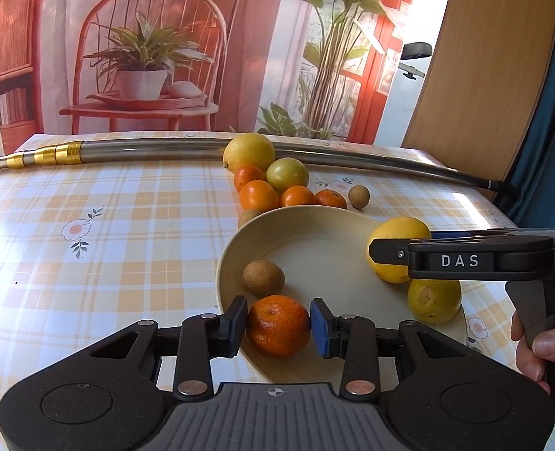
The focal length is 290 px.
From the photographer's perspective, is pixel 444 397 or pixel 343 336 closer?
pixel 444 397

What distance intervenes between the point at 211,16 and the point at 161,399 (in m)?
0.761

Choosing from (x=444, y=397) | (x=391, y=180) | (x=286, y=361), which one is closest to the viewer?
(x=444, y=397)

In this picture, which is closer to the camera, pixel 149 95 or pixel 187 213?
pixel 187 213

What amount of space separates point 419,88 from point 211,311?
113.6 cm

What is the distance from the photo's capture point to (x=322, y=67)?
27.24 inches

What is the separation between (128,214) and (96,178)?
9.1 centimetres

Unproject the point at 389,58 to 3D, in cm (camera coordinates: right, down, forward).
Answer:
(33.0, -49.7, 69.5)

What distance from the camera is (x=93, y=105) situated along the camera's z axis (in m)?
0.613

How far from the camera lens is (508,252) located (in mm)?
103

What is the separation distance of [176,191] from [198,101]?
1.674ft

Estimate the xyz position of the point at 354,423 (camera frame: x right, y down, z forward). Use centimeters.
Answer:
(1.6, 4.0, 4.6)

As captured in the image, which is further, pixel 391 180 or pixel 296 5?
pixel 296 5

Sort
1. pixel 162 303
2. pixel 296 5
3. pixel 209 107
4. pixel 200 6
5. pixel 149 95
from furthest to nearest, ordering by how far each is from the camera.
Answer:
1. pixel 209 107
2. pixel 149 95
3. pixel 296 5
4. pixel 200 6
5. pixel 162 303

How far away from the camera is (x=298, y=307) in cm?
14.2

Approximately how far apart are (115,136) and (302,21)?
0.547 meters

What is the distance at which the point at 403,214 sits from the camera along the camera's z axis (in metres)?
0.353

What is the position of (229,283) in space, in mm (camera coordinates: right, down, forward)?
(-31, 38, 181)

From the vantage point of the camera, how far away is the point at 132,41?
53.8cm

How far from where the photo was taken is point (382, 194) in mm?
383

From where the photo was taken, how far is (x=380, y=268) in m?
0.220

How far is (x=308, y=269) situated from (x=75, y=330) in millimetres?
185

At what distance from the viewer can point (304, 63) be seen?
26.81 inches
